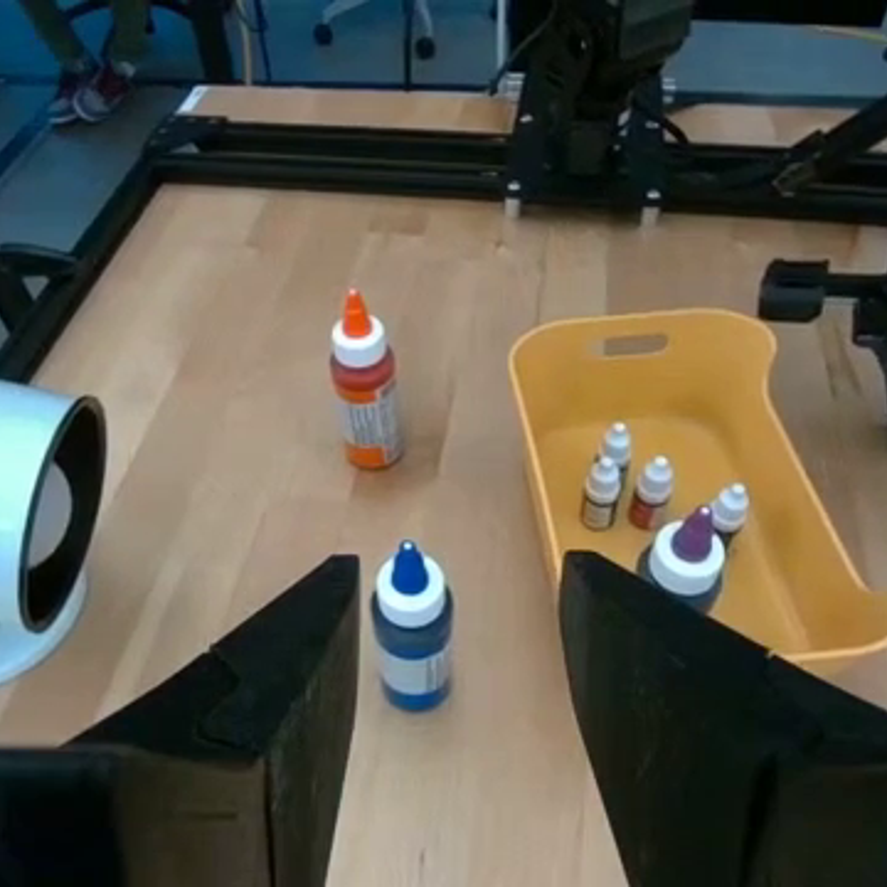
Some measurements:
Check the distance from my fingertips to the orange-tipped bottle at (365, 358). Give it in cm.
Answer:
31.4
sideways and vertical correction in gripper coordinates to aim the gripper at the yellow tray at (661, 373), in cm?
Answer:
14.1 right, then 5.9 down
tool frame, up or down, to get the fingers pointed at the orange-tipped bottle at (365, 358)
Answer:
down
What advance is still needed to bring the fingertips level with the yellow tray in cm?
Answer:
35.1
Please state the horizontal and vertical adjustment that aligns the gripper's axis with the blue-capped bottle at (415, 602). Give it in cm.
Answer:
0.4 left, then 10.7 down
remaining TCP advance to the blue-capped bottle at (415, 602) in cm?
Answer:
17.8
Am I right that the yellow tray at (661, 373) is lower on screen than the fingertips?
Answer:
no
